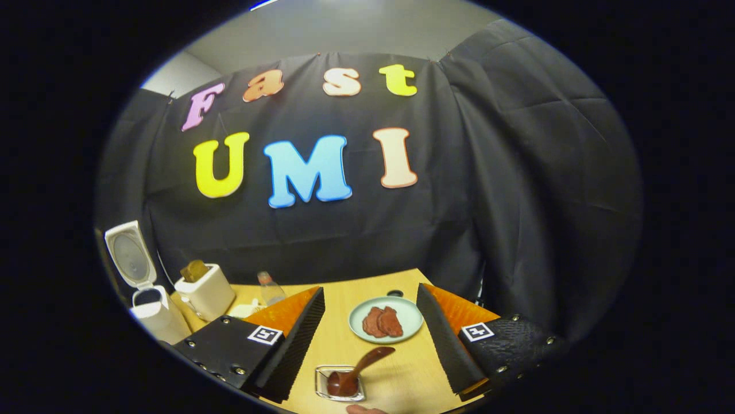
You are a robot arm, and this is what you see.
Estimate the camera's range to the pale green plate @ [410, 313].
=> 41.6 centimeters
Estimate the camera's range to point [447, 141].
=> 78.1 centimeters
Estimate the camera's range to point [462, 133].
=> 78.1 centimeters
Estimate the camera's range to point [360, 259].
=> 76.5 centimeters
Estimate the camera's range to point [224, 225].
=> 63.5 centimeters
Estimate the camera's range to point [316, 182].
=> 71.9 centimeters
